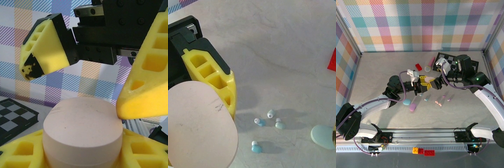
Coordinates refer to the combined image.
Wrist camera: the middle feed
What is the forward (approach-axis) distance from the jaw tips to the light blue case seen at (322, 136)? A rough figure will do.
roughly 18 cm
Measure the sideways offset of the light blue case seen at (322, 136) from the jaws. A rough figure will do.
right by 16 cm
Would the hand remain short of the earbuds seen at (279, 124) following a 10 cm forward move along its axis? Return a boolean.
true
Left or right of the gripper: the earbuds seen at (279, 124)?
right
